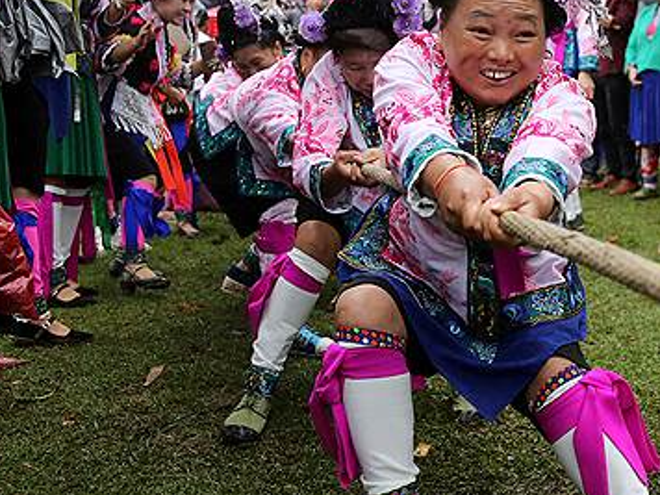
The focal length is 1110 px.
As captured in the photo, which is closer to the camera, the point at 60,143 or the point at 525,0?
the point at 525,0

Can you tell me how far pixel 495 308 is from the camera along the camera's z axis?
259 cm

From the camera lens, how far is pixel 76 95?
17.2ft

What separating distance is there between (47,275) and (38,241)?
0.24 meters

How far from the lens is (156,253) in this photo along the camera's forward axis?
7.70 metres

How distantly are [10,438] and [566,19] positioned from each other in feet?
7.64

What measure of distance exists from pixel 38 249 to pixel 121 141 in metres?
0.98

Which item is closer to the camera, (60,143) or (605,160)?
(60,143)

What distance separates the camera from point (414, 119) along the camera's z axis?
2.64 m

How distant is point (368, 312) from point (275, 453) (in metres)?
1.23

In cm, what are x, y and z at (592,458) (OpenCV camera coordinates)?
(57, 46, 238)

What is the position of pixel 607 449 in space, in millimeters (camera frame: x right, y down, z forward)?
(605, 443, 2380)

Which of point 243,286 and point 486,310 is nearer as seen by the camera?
point 486,310

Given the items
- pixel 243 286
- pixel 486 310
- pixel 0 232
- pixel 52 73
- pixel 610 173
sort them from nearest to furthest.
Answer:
pixel 486 310 → pixel 0 232 → pixel 52 73 → pixel 243 286 → pixel 610 173

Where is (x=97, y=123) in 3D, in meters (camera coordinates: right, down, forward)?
(-1.10, -0.60, 5.48)

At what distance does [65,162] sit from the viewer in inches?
212

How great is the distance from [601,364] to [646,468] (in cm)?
195

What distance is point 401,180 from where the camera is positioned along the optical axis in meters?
2.64

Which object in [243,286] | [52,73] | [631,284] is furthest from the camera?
[243,286]

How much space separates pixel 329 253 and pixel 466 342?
53.4 inches

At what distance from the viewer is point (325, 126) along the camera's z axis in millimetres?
3855

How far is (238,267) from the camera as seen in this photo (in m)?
5.77

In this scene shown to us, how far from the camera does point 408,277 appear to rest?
8.80 feet
